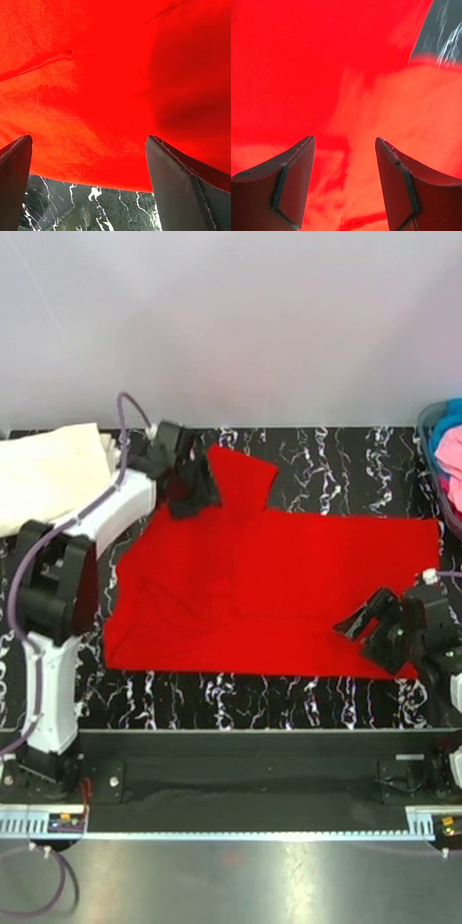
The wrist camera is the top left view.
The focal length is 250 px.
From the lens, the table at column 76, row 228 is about 10.9 in away.
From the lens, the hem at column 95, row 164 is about 8.2 in away.
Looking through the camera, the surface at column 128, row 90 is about 6.6 in away.
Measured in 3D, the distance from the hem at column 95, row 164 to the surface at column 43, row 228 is 7.1 in.
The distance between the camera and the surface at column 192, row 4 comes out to 5.0 in.
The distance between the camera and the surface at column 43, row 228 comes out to 12.9 in.
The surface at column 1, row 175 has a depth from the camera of 3.8 in.
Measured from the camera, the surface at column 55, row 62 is 7.7 in away.
